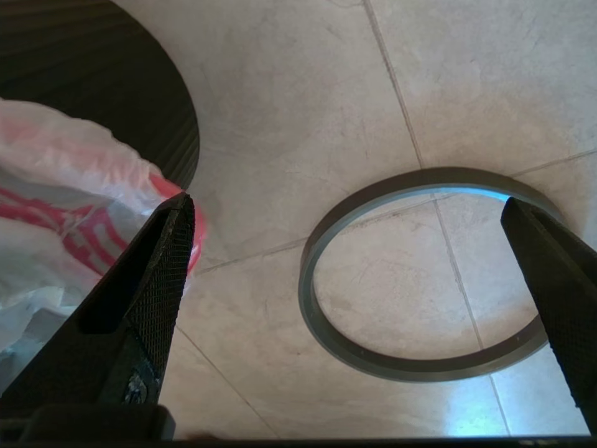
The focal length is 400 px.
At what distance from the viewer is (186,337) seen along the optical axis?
0.441 metres

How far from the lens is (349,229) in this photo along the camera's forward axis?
33.8 cm

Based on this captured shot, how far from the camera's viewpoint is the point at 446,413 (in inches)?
18.92

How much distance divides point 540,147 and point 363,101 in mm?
133

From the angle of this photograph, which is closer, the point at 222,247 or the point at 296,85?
the point at 296,85

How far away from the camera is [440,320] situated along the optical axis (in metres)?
0.391

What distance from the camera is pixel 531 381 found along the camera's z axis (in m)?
0.429

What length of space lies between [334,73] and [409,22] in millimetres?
56

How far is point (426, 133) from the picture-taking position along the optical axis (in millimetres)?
280

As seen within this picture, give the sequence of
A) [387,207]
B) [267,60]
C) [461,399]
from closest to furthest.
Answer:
[267,60]
[387,207]
[461,399]

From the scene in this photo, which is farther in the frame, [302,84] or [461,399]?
[461,399]

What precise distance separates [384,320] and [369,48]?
259mm

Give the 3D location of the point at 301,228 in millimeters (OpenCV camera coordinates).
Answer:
(3, 4, 344)

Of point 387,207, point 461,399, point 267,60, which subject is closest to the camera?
point 267,60

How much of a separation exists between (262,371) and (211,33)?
1.178 feet

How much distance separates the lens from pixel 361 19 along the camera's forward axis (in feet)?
0.795

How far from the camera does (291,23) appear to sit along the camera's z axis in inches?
9.78

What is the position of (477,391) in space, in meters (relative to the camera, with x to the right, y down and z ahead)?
(0.209, 0.197, 0.451)

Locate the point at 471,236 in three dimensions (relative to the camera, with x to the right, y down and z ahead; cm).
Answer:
(14.5, 1.1, 32.7)

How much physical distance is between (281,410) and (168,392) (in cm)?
14.4

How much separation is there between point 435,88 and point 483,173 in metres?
0.076

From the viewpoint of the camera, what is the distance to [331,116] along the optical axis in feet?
0.931

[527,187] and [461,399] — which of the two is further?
[461,399]
